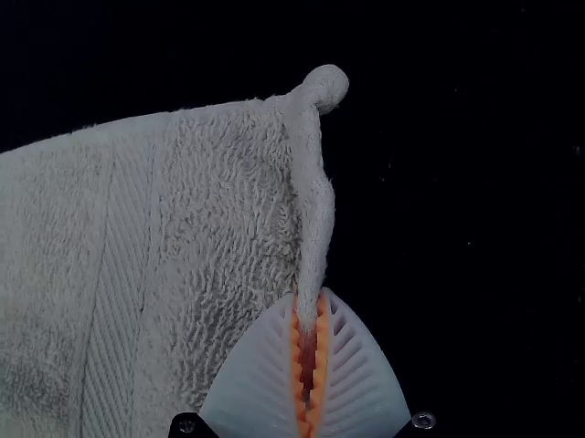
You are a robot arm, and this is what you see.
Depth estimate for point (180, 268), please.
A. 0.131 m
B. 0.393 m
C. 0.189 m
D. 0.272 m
A

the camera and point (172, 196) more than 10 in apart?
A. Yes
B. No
B

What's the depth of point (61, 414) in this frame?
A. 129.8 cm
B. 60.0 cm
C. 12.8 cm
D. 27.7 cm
C

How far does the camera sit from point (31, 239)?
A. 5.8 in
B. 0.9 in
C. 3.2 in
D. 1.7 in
A

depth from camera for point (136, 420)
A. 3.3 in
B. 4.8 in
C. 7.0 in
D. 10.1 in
B

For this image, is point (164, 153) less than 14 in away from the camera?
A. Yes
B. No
A

